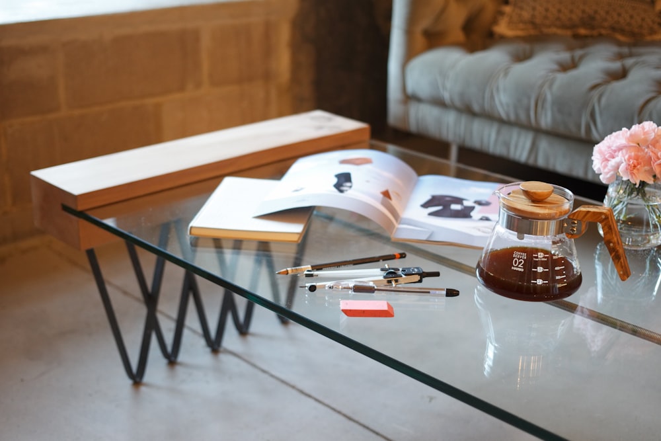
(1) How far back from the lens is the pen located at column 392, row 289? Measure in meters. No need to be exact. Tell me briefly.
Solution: I'd estimate 1.2 m.
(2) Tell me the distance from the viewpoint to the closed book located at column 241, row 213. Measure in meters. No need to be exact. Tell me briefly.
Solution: Close to 1.4 m.
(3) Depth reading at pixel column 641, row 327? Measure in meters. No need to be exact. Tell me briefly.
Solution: Maybe 1.2 m.
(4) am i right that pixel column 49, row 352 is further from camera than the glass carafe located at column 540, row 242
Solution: yes
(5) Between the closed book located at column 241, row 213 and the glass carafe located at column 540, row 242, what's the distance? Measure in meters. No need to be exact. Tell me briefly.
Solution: Roughly 0.4 m.
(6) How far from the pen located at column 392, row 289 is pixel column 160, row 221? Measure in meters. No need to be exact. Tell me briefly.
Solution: They're about 0.3 m apart.
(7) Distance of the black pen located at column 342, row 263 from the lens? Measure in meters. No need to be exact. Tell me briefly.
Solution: About 1.3 m from the camera.
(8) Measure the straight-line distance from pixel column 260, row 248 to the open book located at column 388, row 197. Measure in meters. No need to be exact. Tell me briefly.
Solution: Estimated: 0.2 m.
